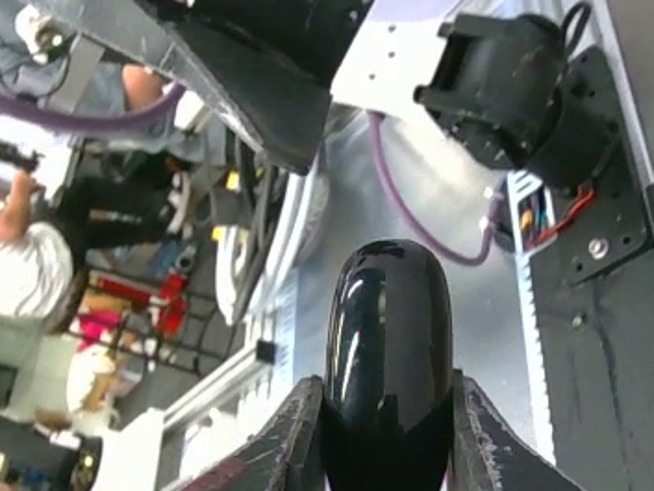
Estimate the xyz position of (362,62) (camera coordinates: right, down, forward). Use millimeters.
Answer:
(25, -122, 496)

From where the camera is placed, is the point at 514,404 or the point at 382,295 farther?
the point at 514,404

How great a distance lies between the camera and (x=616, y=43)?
56.1 centimetres

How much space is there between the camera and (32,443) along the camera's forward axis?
1167mm

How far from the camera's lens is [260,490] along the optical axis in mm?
87

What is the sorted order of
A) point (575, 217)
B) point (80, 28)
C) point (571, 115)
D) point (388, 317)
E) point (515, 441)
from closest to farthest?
point (515, 441)
point (388, 317)
point (80, 28)
point (571, 115)
point (575, 217)

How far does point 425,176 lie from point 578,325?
0.960 ft

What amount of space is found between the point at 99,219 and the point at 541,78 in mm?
3409

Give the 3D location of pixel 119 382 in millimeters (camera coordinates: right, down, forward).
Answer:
(-1129, 759, 4094)

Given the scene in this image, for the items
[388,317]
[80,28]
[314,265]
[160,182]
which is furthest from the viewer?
[160,182]

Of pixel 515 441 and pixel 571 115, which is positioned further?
pixel 571 115

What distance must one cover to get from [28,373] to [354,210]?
4220mm

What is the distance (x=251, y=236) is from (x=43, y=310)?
2043 mm

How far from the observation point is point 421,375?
122 millimetres

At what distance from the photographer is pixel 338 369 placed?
0.404 feet

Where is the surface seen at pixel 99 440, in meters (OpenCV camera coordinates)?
(-0.359, 0.310, 1.178)

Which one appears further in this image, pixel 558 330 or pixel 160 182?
pixel 160 182

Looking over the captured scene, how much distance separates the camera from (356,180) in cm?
85.9

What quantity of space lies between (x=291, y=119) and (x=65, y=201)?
11.386 ft

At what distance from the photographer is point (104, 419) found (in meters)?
4.190

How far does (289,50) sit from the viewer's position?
23.9cm

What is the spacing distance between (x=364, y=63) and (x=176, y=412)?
26.12 inches

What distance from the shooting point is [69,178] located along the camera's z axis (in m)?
3.332
